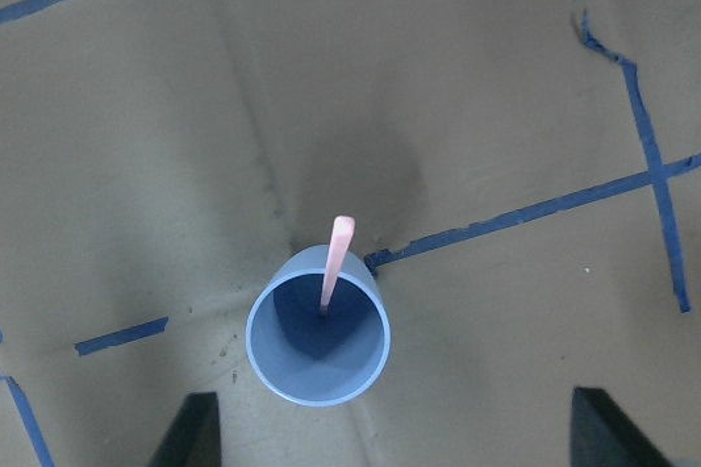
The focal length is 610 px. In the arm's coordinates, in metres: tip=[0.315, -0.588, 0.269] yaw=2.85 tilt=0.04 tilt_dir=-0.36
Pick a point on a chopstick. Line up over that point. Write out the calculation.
Chopstick: pixel (337, 253)
Where the gripper would land: (382, 235)
Offset right in the picture ~ -0.025 m
Offset up in the picture ~ 0.008 m, ignoring height (the point only appears below the landing spot because of the viewpoint)
Picture right, in the arm's axes = (cos(yaw), sin(yaw)) = (cos(2.85), sin(2.85)) = (-0.958, 0.287)
Picture up, in the arm's axes = (-sin(yaw), cos(yaw)) = (-0.287, -0.958)
Move = offset right * picture right + offset up * picture up = -0.025 * (-0.958, 0.287) + 0.008 * (-0.287, -0.958) = (0.022, -0.015) m
New position = tip + move = (0.315, -0.588) + (0.022, -0.015) = (0.337, -0.603) m
Distance to move = sqrt(0.022**2 + (-0.015)**2) = 0.027 m
Lined up before moving (within 0.02 m)? 0.027 >= 0.02, so no
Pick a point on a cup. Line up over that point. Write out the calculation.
Cup: pixel (316, 341)
Where the gripper would land: (382, 235)
Offset right in the picture ~ -0.044 m
Offset up in the picture ~ -0.064 m
Picture right, in the arm's axes = (cos(yaw), sin(yaw)) = (cos(2.85), sin(2.85)) = (-0.958, 0.287)
Picture up, in the arm's axes = (-sin(yaw), cos(yaw)) = (-0.287, -0.958)
Move = offset right * picture right + offset up * picture up = -0.044 * (-0.958, 0.287) + (-0.064) * (-0.287, -0.958) = (0.061, 0.049) m
New position = tip + move = (0.315, -0.588) + (0.061, 0.049) = (0.376, -0.539) m
Distance to move = sqrt(0.061**2 + 0.049**2) = 0.078 m
Lined up before moving (within 0.02 m)? 0.078 >= 0.02, so no
